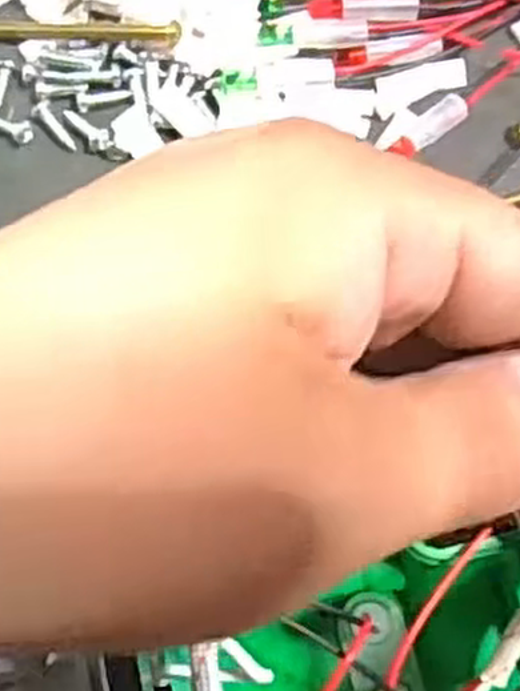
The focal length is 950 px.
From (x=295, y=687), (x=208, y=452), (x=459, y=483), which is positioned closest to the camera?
(x=208, y=452)

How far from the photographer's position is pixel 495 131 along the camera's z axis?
0.757 feet

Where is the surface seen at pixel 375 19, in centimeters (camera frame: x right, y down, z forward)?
(2.8, -8.0, 23.1)

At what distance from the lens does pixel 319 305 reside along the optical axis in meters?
0.114

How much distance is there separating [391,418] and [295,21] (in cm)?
14.8

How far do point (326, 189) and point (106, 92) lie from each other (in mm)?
128

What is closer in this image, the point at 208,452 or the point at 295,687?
the point at 208,452

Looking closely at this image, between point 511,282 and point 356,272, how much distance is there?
2.7 centimetres

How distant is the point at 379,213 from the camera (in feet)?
0.389

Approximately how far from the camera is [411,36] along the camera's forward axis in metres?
0.230

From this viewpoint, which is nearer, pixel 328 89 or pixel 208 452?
pixel 208 452

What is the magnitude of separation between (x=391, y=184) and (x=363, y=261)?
0.038 ft

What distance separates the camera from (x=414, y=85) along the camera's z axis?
0.230 meters

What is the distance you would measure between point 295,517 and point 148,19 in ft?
0.530

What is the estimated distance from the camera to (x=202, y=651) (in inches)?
5.97

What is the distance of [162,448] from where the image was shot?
99 millimetres

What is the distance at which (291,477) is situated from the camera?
0.337ft

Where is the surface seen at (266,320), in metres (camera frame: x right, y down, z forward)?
(0.001, -0.003, 0.107)

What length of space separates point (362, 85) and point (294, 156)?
0.401 feet

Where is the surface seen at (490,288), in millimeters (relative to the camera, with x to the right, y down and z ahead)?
(32, -8, 132)

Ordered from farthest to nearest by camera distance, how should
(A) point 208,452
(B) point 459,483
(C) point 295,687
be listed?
(C) point 295,687, (B) point 459,483, (A) point 208,452

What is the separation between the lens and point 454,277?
0.423 ft
